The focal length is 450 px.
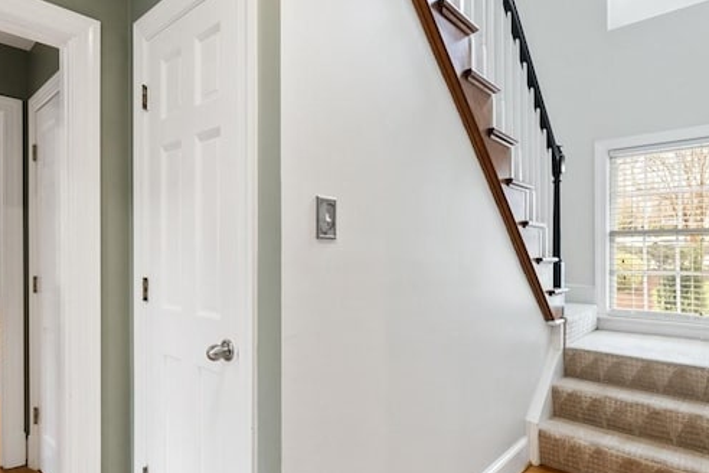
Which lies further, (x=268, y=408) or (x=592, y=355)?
(x=592, y=355)

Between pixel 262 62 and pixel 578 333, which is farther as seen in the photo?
pixel 578 333

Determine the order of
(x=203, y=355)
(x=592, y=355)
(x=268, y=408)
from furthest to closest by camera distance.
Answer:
(x=592, y=355) → (x=203, y=355) → (x=268, y=408)

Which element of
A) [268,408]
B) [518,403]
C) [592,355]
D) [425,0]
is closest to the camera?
[268,408]

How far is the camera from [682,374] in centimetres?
256

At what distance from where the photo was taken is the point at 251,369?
1.17 metres

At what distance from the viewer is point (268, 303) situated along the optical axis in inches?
45.7

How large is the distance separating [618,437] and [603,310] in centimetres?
180

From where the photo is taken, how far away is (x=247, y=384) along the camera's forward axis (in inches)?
46.6

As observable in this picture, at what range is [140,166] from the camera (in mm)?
1706

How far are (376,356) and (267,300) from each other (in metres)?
0.47

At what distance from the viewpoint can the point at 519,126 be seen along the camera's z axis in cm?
248

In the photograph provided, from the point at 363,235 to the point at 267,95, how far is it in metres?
0.49

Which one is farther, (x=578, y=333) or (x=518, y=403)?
(x=578, y=333)

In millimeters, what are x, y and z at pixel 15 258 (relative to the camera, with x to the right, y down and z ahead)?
(-1839, 125, 2417)

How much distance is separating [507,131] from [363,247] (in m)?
1.35

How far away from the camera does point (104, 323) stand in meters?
1.70

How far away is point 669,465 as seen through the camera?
2.09m

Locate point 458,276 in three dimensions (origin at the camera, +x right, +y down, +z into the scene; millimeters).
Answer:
(435, 168, 1853)

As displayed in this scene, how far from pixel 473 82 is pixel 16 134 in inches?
93.6

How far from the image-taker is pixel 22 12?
5.02 ft

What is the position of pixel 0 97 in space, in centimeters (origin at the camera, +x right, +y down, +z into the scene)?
(-186, -73, 239)

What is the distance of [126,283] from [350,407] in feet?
3.42
